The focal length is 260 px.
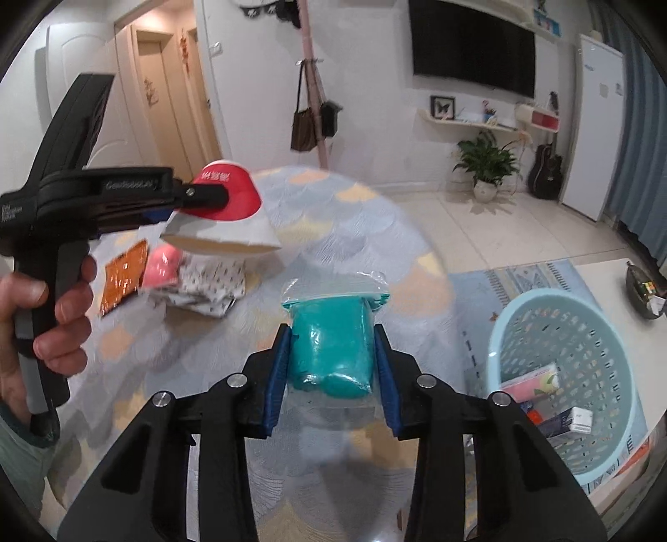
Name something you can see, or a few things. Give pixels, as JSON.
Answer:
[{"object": "perforated pale-blue plastic basket", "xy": [584, 329]}]

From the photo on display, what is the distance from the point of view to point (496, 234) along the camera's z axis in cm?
137.9

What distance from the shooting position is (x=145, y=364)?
16.5cm

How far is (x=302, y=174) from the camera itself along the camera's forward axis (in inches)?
14.50

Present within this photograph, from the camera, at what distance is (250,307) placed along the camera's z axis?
0.20 meters

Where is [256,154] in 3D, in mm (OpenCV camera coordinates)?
(-539, -820, 1614)

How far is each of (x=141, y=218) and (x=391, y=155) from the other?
1771 mm

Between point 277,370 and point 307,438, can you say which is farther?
point 307,438

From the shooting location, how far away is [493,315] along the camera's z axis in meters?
0.53

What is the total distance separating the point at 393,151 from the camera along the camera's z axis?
5.350 ft

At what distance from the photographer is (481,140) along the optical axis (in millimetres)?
1477

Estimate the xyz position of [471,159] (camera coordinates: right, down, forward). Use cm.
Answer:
(96.7, -78.6, 148.5)

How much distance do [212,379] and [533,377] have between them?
0.45 meters

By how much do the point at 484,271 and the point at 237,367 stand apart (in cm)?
69.1

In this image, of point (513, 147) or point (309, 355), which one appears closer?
point (309, 355)

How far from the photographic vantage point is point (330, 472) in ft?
0.35

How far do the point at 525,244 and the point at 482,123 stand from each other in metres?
0.90

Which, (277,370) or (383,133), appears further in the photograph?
(383,133)
